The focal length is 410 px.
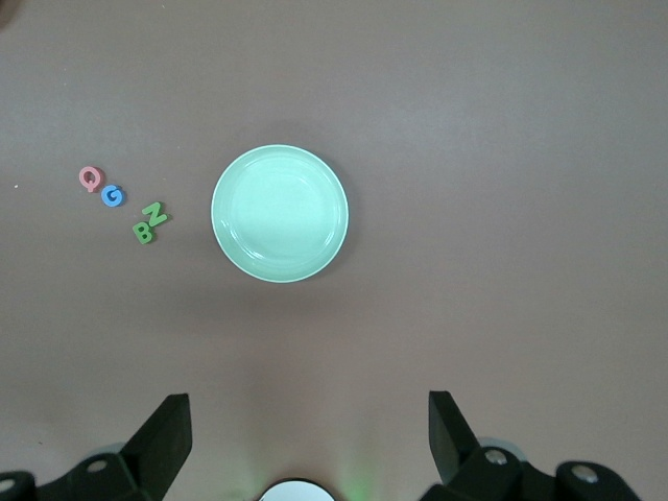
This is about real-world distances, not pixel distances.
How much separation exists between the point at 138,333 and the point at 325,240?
1.132 feet

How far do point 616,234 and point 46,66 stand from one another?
867 mm

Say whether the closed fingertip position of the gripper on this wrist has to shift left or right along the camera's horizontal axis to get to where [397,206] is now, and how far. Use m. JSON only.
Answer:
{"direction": "right", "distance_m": 0.100}

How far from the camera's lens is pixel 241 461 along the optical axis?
69.2 cm

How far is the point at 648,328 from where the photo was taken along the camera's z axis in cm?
61.0

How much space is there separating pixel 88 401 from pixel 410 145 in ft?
2.23

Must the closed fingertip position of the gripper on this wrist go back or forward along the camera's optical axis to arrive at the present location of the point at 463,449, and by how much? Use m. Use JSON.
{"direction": "back", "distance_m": 0.051}

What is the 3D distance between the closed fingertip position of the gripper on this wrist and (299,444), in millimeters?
582

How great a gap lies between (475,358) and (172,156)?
0.56 m

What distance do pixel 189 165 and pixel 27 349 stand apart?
0.43 m

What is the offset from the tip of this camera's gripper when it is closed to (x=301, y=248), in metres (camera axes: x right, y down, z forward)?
(-0.042, -0.065, 0.446)

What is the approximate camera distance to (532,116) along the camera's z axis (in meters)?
0.56

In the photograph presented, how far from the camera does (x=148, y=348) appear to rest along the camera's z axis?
66.0 centimetres

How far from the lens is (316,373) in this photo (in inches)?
25.68

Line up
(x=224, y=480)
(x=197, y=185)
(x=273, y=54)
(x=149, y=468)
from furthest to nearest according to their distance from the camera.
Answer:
(x=224, y=480)
(x=197, y=185)
(x=273, y=54)
(x=149, y=468)

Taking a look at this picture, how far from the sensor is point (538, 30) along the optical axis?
540mm

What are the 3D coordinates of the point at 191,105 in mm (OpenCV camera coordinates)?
(-210, -212, 583)

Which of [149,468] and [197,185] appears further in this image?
[197,185]

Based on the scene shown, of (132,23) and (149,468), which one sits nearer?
(149,468)

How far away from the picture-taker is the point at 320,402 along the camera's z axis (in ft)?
2.17

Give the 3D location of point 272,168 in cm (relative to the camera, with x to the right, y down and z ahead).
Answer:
(-9.3, -12.2, 59.0)

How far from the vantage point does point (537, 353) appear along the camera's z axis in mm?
626

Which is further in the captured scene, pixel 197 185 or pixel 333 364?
pixel 333 364

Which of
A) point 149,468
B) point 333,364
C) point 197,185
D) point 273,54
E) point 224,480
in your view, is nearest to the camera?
point 149,468

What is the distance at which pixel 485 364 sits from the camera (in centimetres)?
63.5

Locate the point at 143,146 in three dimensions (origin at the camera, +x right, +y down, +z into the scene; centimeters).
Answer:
(-28.7, -15.7, 59.7)

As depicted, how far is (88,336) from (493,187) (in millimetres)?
683
